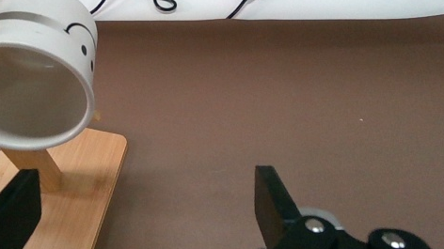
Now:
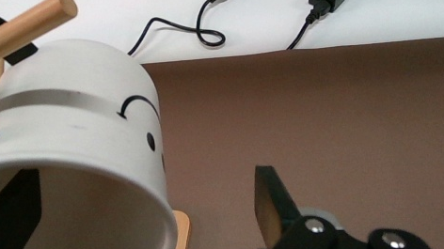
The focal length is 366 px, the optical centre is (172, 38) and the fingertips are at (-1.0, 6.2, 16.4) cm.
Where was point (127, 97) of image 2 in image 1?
[71, 22]
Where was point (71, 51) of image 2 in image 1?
out of view
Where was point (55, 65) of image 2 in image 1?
out of view
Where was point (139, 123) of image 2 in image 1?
[77, 38]
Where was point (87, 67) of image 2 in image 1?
[48, 2]
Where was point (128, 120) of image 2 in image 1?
[70, 35]
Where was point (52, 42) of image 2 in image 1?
out of view
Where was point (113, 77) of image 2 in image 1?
[64, 10]
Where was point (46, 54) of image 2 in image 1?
out of view
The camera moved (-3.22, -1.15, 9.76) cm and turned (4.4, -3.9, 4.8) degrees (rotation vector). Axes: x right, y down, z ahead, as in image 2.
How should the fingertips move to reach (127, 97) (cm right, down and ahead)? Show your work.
In image 1: (71, 22)
Lens distortion: small
With the camera's turn undone = (71, 22) rotated by (-4.4, 3.9, -4.8) degrees = (98, 57)
Shift in y = 57 - 97 = -40 px
Pixels from centre = 57 - 38 = 19 px
Depth = (focal length * move down - pixels from centre * move ahead) / shift = (366 * (-1.15) - 19 * 9.76) / (-40) = (-420.9 - 185.44) / (-40) = -606.34 / (-40) = 15.2 cm
Right of the camera = (x - centre x) * depth / focal length = (127 - 172) * 15.2 / 366 = -1.9 cm
Down from the camera = (y - centre y) * depth / focal length = (97 - 38) * 15.2 / 366 = 2.5 cm
Offset = (right, down, depth) - fingertips = (-1.9, 2.5, 15.2) - (-1.0, 6.2, 16.4) = (-0.9, -3.7, -1.2) cm
Would closing now pinch that exact spot? no
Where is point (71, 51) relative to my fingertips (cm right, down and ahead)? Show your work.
In image 1: out of view, so can't triangulate
Depth by eye ~ 17.2 cm
Right of the camera = (x - centre x) * depth / focal length = (71 - 172) * 17.2 / 366 = -4.7 cm
Down from the camera = (y - centre y) * depth / focal length = (51 - 38) * 17.2 / 366 = 0.6 cm
Offset = (right, down, depth) - fingertips = (-4.7, 0.6, 17.2) - (-1.0, 6.2, 16.4) = (-3.7, -5.6, 0.8) cm
Would closing now pinch that exact spot? no
